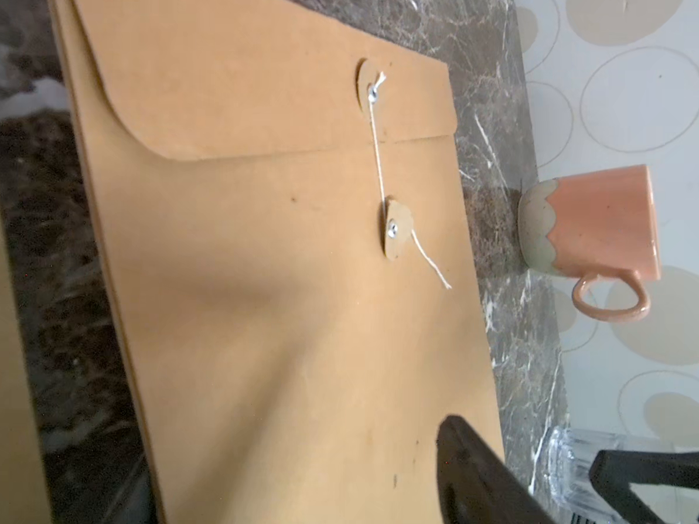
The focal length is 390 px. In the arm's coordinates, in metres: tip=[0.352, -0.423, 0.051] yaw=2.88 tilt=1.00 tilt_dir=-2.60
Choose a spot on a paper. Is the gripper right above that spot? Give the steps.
Paper: at (306, 353)
Spot straight below the gripper: (262, 424)
Error right in the image ~ 0.020 m
Error up in the image ~ 0.015 m
Image right, in the arm's axes = (cos(yaw), sin(yaw)) = (cos(2.88), sin(2.88)) = (-0.966, 0.259)
Image up, in the arm's axes = (-sin(yaw), cos(yaw)) = (-0.259, -0.966)
Move = error right * image right + error up * image up = 0.020 * (-0.966, 0.259) + 0.015 * (-0.259, -0.966) = (-0.023, -0.009) m
New position = tip + move = (0.352, -0.423) + (-0.023, -0.009) = (0.329, -0.432) m
Length of the move = sqrt((-0.023)**2 + (-0.009)**2) = 0.025 m
Lined up (within 0.02 m)? 0.025 >= 0.02, so no
